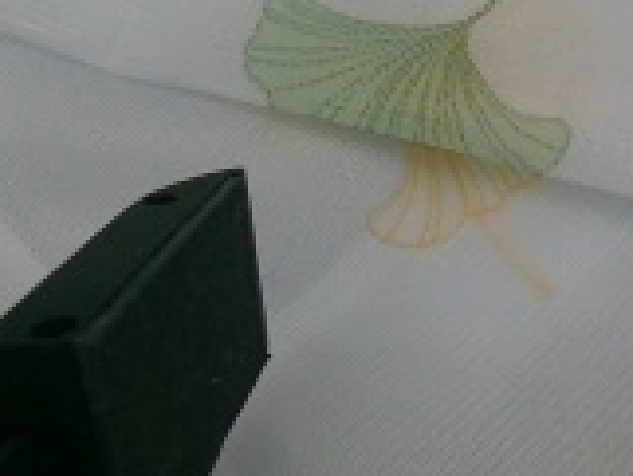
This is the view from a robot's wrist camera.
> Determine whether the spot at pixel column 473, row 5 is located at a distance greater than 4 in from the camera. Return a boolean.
true
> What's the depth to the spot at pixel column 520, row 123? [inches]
5.4 in.
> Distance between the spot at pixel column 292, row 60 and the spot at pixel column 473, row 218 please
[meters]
roughly 0.042 m
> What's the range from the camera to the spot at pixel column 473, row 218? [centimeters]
Its depth is about 13.2 cm.
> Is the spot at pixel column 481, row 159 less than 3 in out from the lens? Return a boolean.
false
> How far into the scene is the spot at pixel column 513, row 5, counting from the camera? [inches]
It's 5.9 in away.
